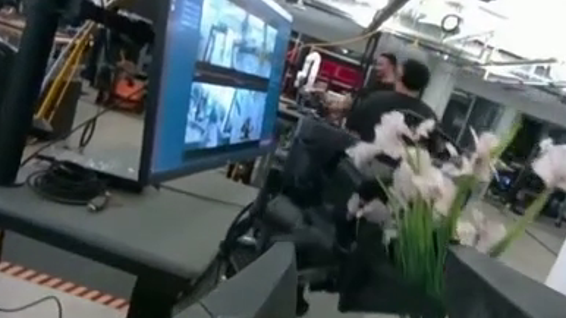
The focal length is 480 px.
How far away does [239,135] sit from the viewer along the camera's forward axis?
3.882ft

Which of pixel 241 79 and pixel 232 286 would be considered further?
pixel 241 79

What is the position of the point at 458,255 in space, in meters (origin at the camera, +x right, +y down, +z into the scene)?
(0.036, 0.020, 0.094)

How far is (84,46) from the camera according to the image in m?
1.01

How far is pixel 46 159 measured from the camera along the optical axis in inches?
41.33

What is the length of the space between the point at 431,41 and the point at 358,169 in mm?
5456

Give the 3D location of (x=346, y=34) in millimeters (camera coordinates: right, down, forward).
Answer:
(756, -1446, 5555)

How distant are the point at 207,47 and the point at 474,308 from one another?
89.0 centimetres

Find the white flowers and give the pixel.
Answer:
[434, 191]

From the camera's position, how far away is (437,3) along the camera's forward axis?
5.27 m

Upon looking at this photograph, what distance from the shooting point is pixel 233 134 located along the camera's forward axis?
1.14 meters

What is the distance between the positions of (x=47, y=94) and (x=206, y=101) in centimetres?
32.1

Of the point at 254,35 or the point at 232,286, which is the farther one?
the point at 254,35

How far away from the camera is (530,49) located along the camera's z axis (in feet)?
16.69

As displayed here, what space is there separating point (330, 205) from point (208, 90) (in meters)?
0.63

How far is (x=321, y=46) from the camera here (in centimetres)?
558.2

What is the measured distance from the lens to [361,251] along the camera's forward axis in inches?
13.28

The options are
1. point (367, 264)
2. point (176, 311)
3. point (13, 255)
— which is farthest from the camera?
point (13, 255)
